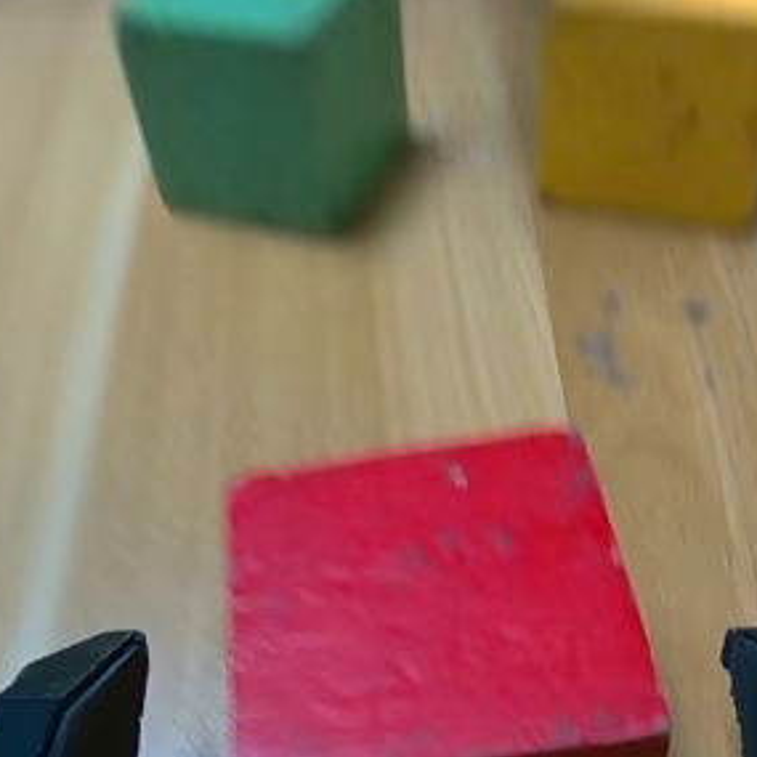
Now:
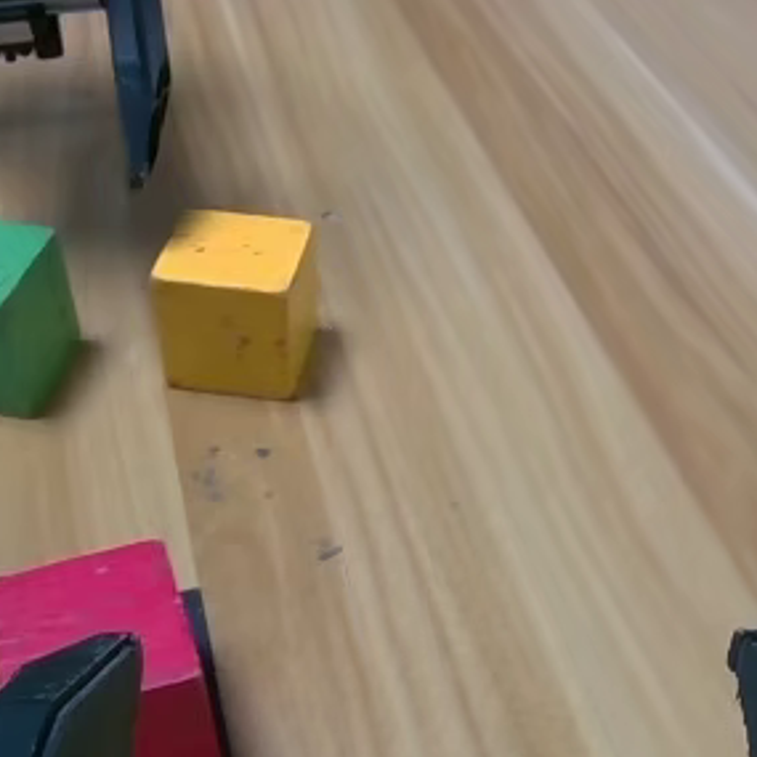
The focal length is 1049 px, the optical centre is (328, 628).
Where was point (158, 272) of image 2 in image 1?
[562, 1]
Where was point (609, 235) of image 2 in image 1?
out of view
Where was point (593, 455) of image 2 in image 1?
out of view
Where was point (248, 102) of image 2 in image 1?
out of view
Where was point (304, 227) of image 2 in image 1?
out of view
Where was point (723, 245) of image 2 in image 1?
out of view
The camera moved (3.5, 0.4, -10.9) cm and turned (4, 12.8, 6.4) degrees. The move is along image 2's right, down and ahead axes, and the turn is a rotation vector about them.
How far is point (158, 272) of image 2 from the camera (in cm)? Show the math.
Match in image 1: (562, 1)
Lens distortion: too large to triangulate
Estimated depth ~ 29.2 cm
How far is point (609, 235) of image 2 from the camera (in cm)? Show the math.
Match in image 1: out of view, so can't triangulate
Estimated depth ~ 37.1 cm
